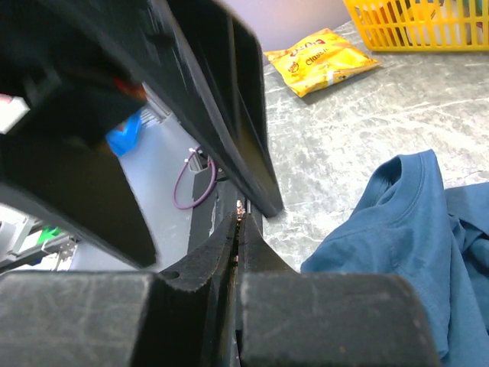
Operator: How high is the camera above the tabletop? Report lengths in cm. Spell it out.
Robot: Thirty-seven centimetres.
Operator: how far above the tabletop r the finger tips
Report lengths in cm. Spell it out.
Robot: Twenty-seven centimetres.
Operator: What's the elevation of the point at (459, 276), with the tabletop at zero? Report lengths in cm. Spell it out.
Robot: Eight centimetres.
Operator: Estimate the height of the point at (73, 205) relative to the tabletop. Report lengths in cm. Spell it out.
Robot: Thirty-two centimetres.
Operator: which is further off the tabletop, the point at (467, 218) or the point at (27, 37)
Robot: The point at (27, 37).
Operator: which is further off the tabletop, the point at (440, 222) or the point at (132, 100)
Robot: The point at (132, 100).
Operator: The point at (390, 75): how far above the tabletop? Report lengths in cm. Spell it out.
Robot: Zero centimetres.
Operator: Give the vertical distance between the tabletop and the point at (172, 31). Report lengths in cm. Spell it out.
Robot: Thirty-five centimetres.
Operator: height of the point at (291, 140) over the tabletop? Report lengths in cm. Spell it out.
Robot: Zero centimetres.
